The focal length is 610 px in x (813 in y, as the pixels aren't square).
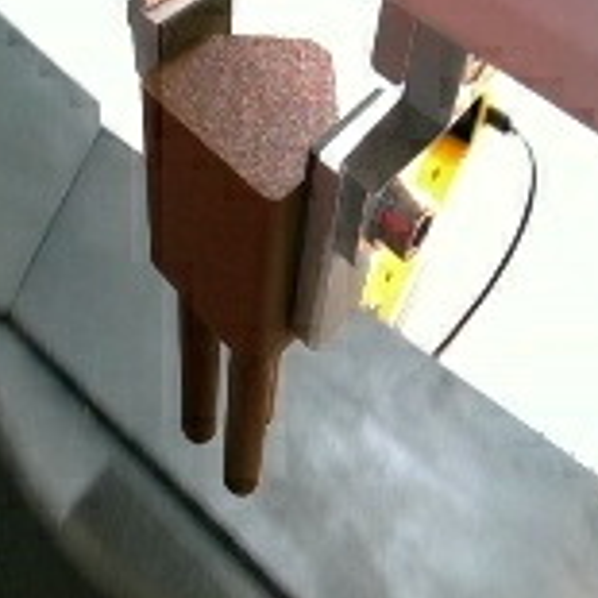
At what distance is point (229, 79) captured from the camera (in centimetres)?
12.9

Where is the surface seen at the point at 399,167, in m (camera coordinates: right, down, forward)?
(0.017, -0.017, 0.113)

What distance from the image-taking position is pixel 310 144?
0.364 feet

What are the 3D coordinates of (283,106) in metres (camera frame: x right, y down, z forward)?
(-0.004, -0.029, 0.127)

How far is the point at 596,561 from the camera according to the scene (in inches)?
15.32

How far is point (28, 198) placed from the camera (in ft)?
1.577

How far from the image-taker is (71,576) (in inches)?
5.21

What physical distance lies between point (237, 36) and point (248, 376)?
6.0 centimetres

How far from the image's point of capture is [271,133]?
0.398 ft

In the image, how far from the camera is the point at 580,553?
15.37 inches

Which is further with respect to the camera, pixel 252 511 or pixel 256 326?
pixel 252 511

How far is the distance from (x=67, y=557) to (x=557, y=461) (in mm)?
378

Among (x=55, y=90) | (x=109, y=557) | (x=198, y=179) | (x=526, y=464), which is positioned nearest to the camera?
(x=198, y=179)

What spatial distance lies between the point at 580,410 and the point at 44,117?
7.124 ft

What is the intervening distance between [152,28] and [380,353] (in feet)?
1.184

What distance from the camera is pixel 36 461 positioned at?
0.985ft

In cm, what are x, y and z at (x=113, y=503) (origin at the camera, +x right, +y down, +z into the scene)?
(-7.7, 6.4, 24.0)

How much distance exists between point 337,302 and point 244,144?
0.097 ft

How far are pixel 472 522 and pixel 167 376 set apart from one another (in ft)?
0.703

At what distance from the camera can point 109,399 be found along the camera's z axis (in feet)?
1.319

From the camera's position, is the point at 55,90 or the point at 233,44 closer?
the point at 233,44

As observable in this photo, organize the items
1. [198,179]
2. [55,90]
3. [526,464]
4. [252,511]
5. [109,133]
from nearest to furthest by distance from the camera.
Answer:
[198,179]
[252,511]
[526,464]
[55,90]
[109,133]

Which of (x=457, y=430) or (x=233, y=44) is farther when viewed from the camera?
(x=457, y=430)
